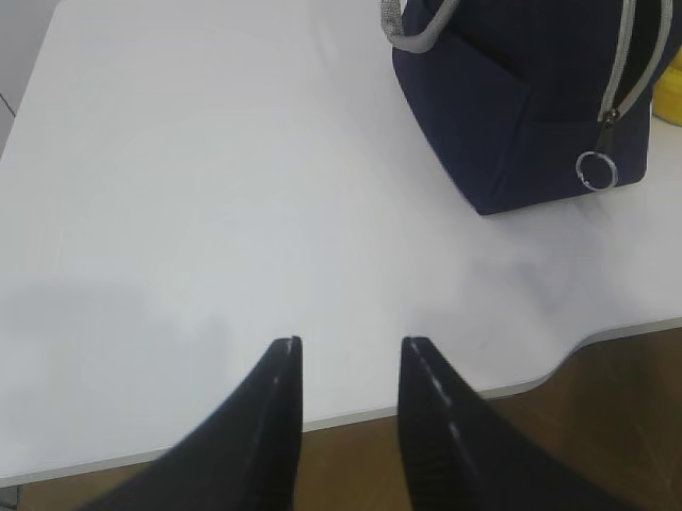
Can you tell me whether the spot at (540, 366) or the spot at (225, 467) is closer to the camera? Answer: the spot at (225, 467)
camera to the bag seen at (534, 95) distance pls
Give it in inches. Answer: 13.0 in
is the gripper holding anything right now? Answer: no, nothing
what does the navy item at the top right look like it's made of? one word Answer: fabric
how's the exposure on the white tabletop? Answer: It's bright and nearly washed out, with little surface detail visible.
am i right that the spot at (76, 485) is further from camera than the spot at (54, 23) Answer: no
